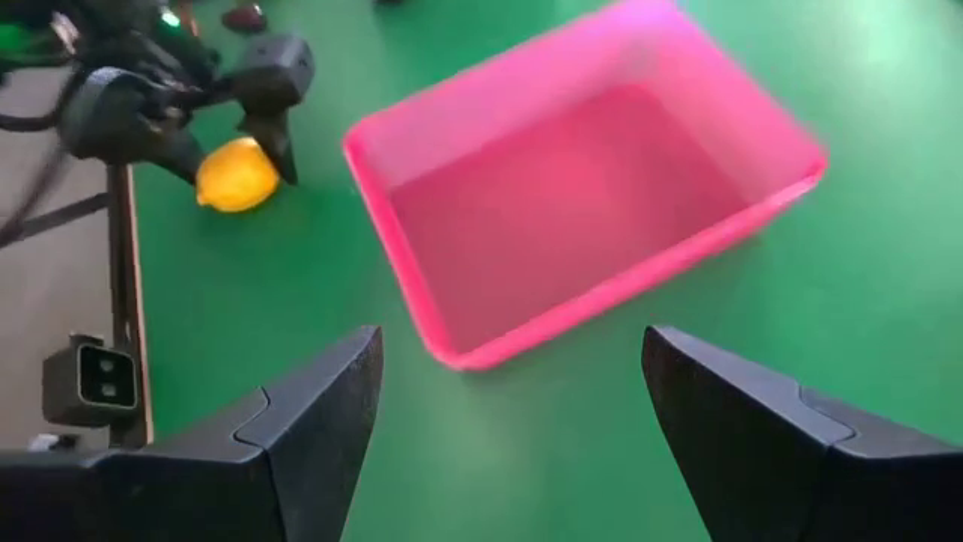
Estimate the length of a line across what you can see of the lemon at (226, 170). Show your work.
Physical size ≈ 4.8 cm
Endpoints: (214, 152), (250, 206)
Apparent size = sqrt((250 - 214)^2 + (206 - 152)^2) = 65 px
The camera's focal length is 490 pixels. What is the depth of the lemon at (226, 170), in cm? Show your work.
Distance = focal length * physical size / apparent size = 490 * 4.8 / 65 = 36.2 cm
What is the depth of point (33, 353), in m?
0.379
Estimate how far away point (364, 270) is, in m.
0.368
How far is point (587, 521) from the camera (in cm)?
28.5
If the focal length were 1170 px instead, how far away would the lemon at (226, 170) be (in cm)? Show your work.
Distance = focal length * physical size / apparent size = 1170 * 4.8 / 65 = 86.4 cm
